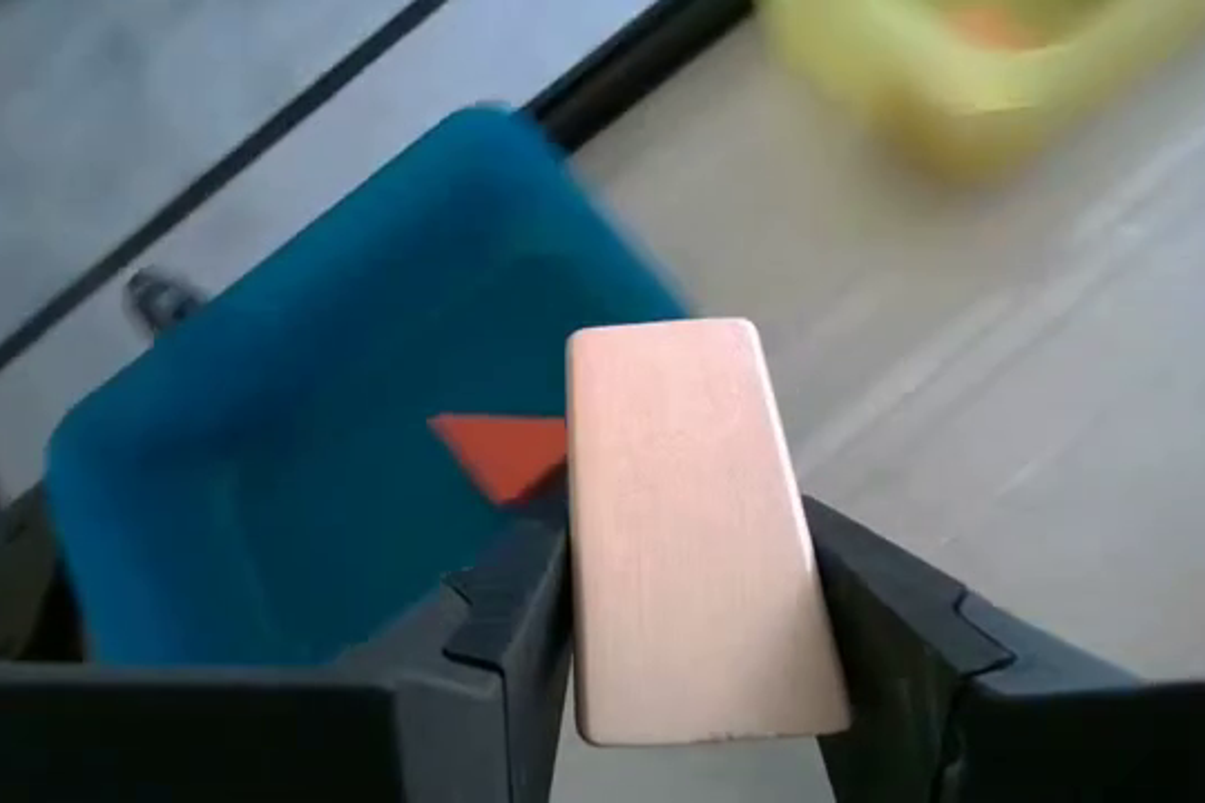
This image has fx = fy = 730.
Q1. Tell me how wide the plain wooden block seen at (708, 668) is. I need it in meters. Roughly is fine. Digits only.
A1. 0.03

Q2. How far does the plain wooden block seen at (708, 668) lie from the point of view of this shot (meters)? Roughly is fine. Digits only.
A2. 0.08

